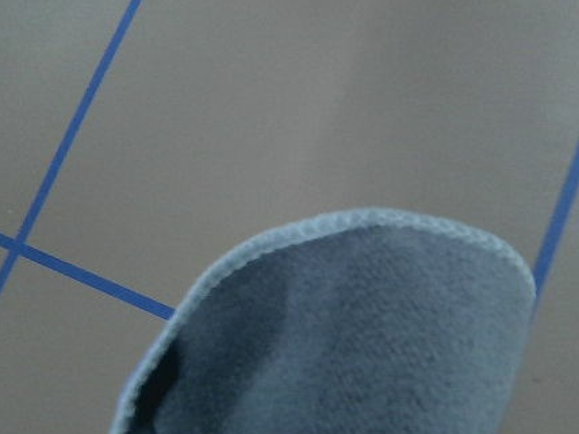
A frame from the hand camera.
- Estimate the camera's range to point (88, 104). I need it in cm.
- Around 55.4 cm.
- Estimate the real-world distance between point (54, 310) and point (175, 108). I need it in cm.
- Around 19.0 cm.
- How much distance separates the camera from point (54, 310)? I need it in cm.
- Around 50.6 cm.
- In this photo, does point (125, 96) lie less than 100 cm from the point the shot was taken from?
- Yes.
